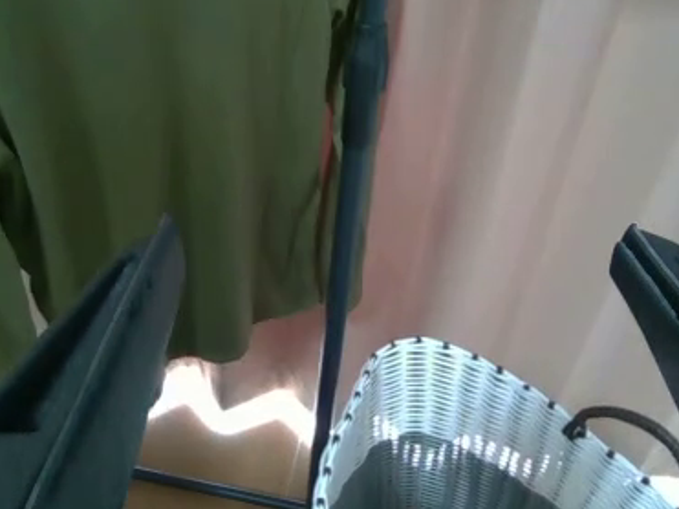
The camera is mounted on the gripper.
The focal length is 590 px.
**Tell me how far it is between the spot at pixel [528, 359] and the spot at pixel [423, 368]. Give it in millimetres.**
357 mm

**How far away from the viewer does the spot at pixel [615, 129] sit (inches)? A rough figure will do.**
27 in

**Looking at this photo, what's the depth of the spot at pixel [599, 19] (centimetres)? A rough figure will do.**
62 cm

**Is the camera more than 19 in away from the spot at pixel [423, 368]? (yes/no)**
yes

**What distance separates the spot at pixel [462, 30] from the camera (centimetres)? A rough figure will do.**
64 cm

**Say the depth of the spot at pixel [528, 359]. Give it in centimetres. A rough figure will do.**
95 cm

